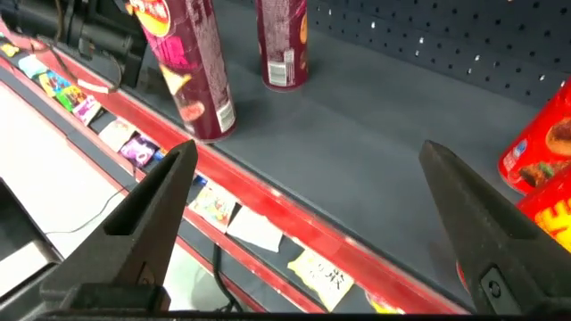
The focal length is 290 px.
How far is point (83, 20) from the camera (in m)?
0.326
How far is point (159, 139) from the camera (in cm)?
40.4
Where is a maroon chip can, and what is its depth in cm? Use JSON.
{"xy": [288, 16], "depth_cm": 31.2}
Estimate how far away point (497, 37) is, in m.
0.358
